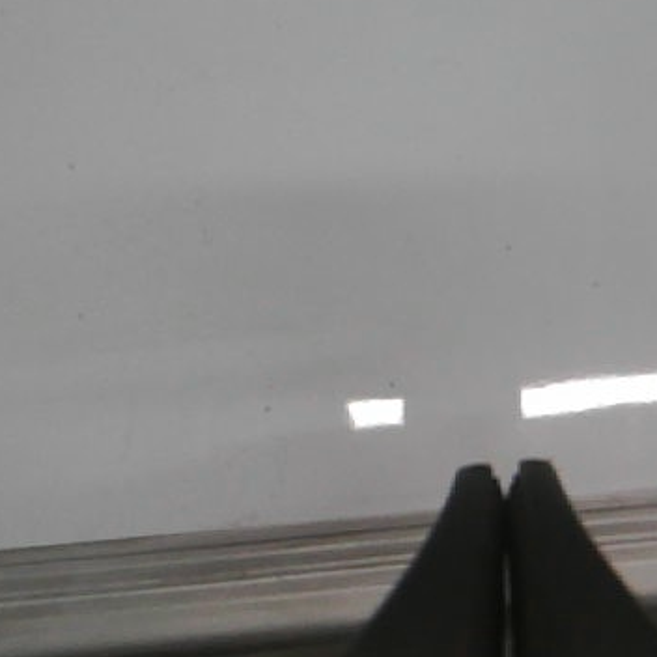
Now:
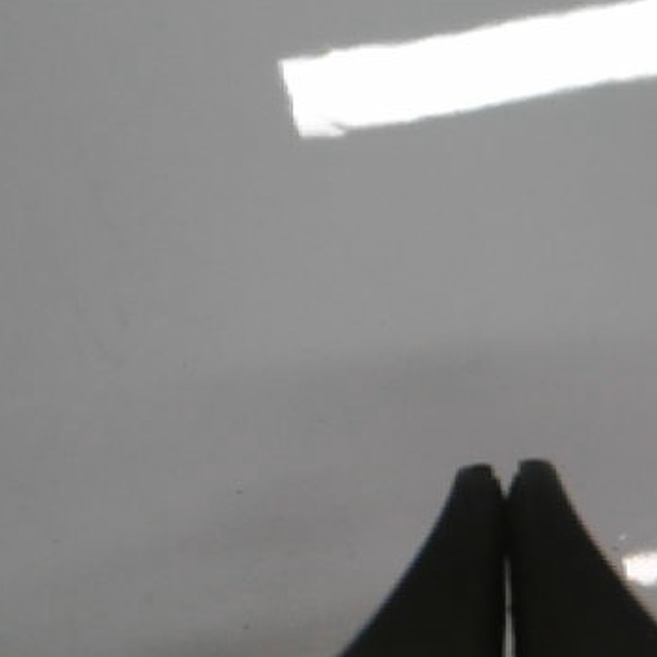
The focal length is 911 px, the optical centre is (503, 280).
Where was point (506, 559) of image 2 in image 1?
on the gripper
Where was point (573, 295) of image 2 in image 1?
out of view
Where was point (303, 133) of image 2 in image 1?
out of view
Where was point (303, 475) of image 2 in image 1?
[149, 152]
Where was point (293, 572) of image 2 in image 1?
[137, 260]
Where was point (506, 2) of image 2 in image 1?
out of view
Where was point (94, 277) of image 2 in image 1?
out of view
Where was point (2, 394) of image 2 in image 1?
out of view
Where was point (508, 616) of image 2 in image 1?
on the gripper
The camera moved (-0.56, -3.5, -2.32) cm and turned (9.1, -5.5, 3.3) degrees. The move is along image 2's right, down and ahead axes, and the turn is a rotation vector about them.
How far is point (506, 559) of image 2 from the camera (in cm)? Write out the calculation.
Same point in image 1: it moves with the camera, so can't triangulate
Depth by eye: about 9.0 cm
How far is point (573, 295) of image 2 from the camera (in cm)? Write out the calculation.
Same point in image 1: out of view, so can't triangulate
Depth by eye: about 20.8 cm
